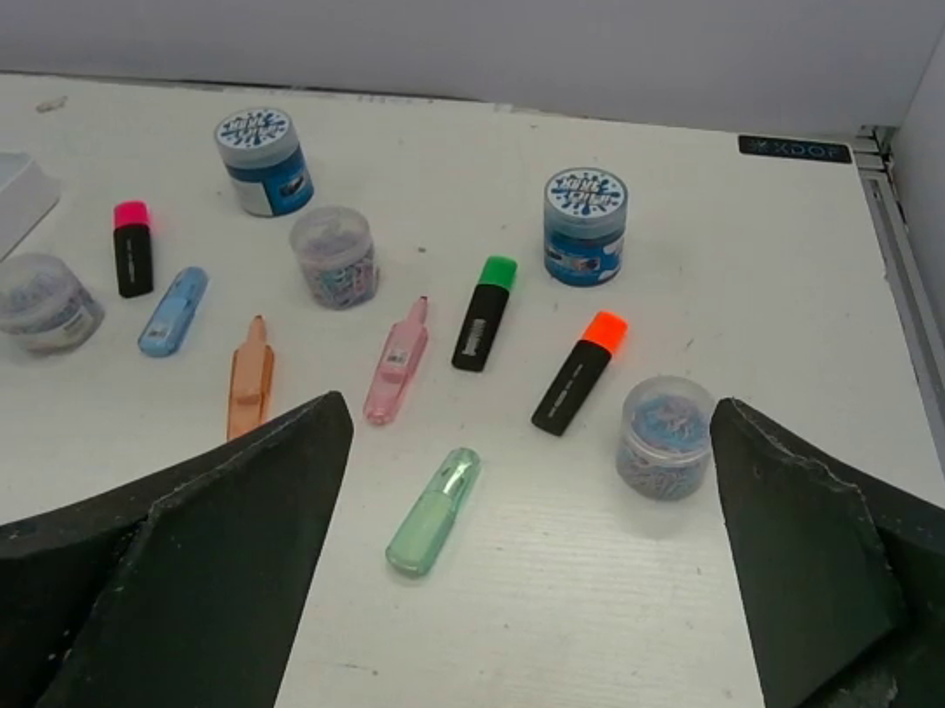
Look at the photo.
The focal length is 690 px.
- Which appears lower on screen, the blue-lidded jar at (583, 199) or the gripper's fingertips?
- The gripper's fingertips.
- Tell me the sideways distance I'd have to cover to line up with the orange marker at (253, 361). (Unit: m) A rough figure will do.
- Left 0.21 m.
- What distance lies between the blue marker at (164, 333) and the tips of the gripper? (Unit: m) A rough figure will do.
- Approx. 0.44 m.
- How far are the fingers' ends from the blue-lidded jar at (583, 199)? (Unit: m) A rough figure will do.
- Approx. 0.38 m.
